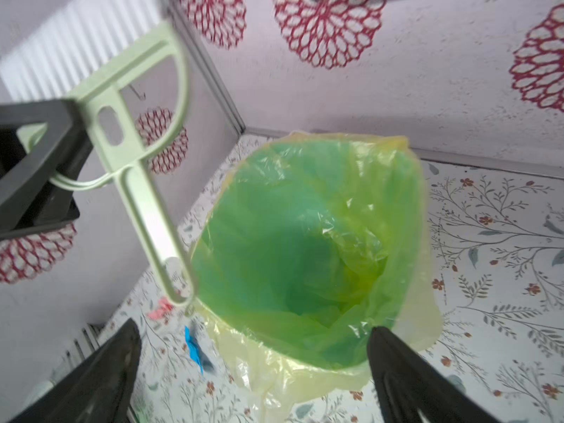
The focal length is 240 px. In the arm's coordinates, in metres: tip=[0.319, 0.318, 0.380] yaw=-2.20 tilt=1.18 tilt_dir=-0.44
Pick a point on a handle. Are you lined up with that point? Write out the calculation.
Handle: pixel (154, 226)
Going straight down, the gripper lands at: (314, 369)
Offset right in the picture ≈ -0.051 m
Offset up in the picture ≈ 0.055 m
Picture right, in the arm's axes = (cos(yaw), sin(yaw)) = (cos(-2.20), sin(-2.20)) = (-0.589, -0.808)
Picture up, in the arm's axes = (-sin(yaw), cos(yaw)) = (0.808, -0.589)
Move = offset right × picture right + offset up × picture up = -0.051 × (-0.589, -0.808) + 0.055 × (0.808, -0.589) = (0.074, 0.009) m
New position = tip + move = (0.319, 0.318) + (0.074, 0.009) = (0.393, 0.327) m
Distance to move = √(0.074² + 0.009²) = 0.075 m
Lined up (within 0.02 m)? 0.075 ≥ 0.02, so no
